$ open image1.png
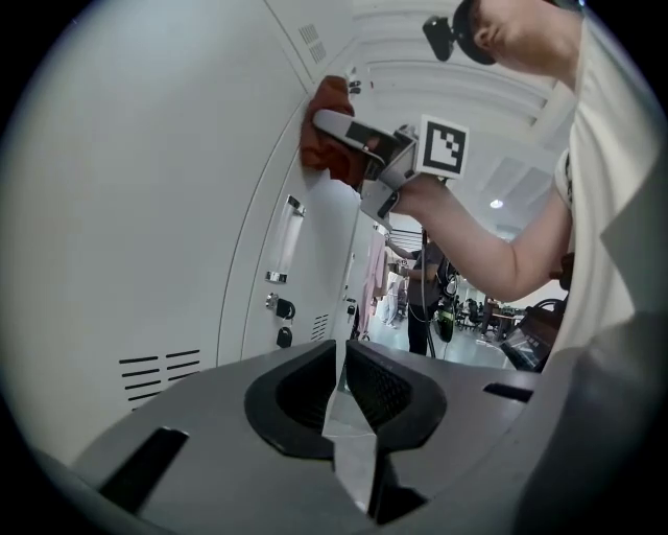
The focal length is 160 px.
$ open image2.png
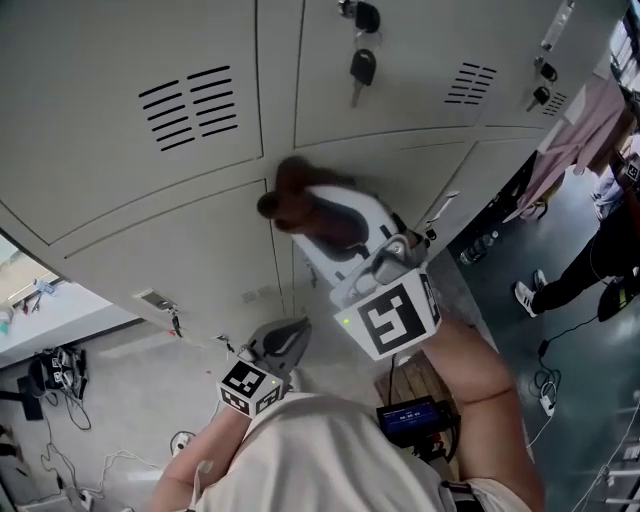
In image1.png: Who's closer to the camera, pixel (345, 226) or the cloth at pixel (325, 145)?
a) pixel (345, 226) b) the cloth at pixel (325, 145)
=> b) the cloth at pixel (325, 145)
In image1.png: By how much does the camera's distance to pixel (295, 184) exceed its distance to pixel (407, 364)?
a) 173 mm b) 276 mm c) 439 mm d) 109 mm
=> d) 109 mm
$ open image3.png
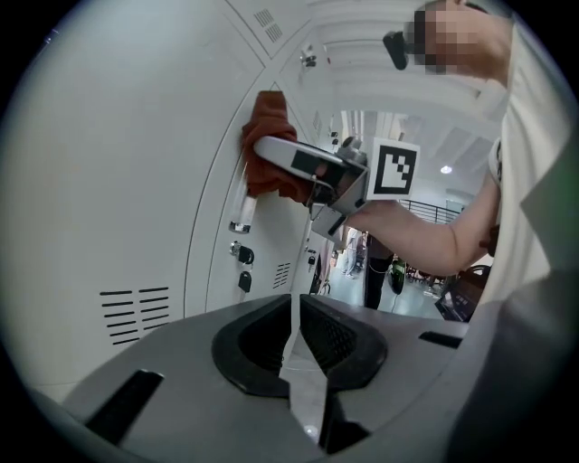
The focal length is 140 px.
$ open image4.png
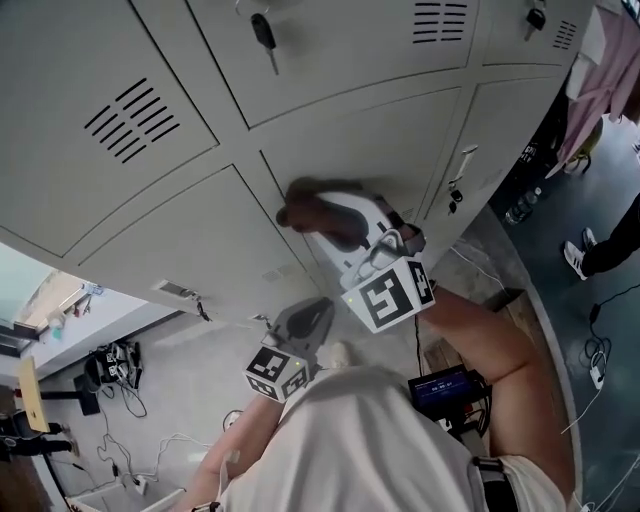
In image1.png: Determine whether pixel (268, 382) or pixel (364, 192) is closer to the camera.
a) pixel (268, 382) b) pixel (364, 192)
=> a) pixel (268, 382)
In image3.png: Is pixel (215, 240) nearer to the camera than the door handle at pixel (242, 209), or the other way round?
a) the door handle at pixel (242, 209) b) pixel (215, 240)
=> b) pixel (215, 240)
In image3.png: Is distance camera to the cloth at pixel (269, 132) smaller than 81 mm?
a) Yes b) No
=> b) No
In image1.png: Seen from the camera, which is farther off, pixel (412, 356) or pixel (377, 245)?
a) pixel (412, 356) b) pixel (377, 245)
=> b) pixel (377, 245)
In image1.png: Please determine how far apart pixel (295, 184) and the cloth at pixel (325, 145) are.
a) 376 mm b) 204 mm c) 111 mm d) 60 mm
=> d) 60 mm
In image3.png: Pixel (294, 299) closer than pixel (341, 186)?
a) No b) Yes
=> a) No
